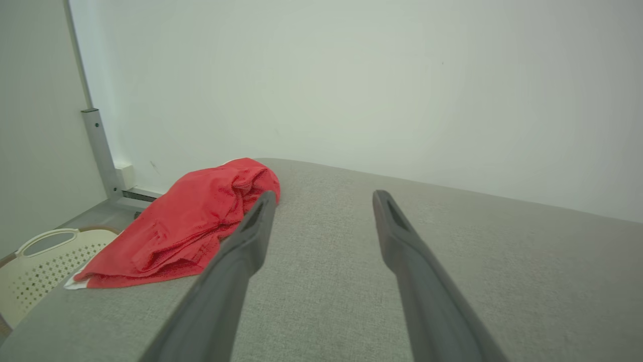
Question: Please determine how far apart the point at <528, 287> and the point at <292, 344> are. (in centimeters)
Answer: 25.8 cm

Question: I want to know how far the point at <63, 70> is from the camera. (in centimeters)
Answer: 60.2 cm

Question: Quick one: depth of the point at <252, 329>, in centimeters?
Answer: 20.6 cm

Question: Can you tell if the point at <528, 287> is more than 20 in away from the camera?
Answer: no

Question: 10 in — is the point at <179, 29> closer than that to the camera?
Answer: no

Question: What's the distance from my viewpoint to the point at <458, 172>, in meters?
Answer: 0.635 m

